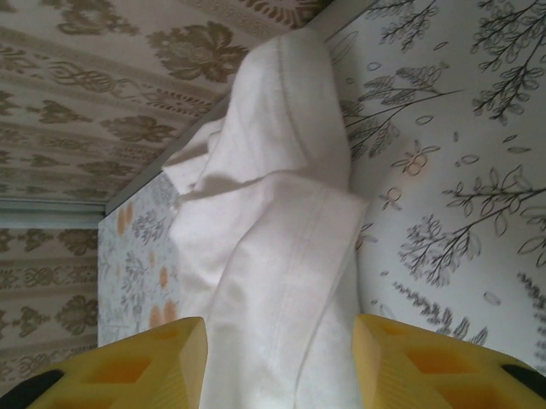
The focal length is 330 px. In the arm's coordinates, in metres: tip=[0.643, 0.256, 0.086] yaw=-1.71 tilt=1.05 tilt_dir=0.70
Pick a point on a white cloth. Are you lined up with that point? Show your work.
White cloth: at (264, 230)
Spot straight below the gripper: (402, 309)
Gap right in the picture ~ -0.039 m
Gap up in the picture ~ 0.033 m
Picture right, in the arm's axes = (cos(yaw), sin(yaw)) = (cos(-1.71), sin(-1.71)) = (-0.139, -0.990)
Picture up, in the arm's axes = (-sin(yaw), cos(yaw)) = (0.990, -0.139)
Move = gap right * picture right + gap up * picture up = -0.039 * (-0.139, -0.990) + 0.033 * (0.990, -0.139) = (0.038, 0.034) m
Goal = tip + move = (0.643, 0.256) + (0.038, 0.034) = (0.681, 0.290) m
Distance to move = sqrt(0.038**2 + 0.034**2) = 0.051 m
Lined up (within 0.02 m)? 0.051 >= 0.02, so no
